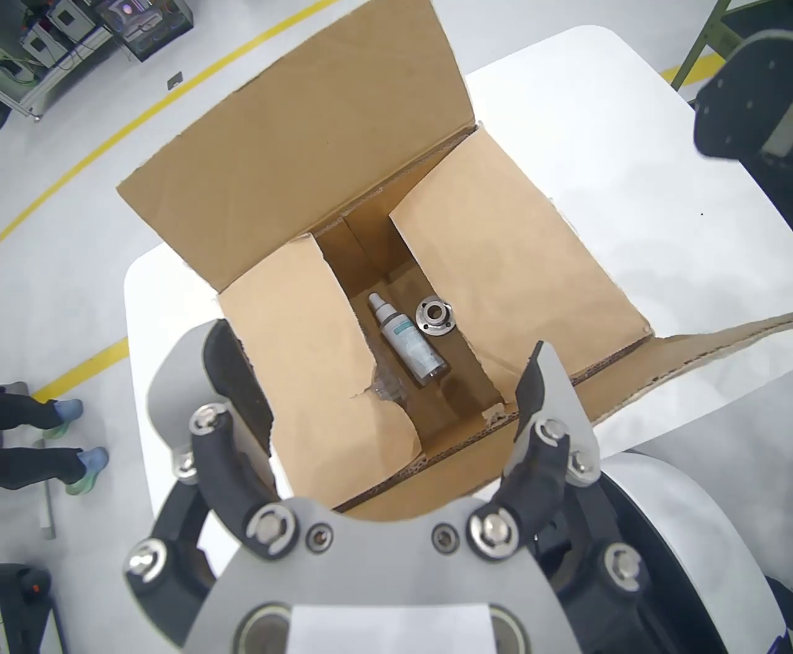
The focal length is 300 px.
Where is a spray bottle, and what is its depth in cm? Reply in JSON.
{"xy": [404, 337], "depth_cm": 36.8}
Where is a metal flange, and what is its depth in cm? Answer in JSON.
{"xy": [435, 313], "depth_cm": 39.2}
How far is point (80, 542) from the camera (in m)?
1.18
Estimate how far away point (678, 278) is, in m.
0.34
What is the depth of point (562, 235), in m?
0.23
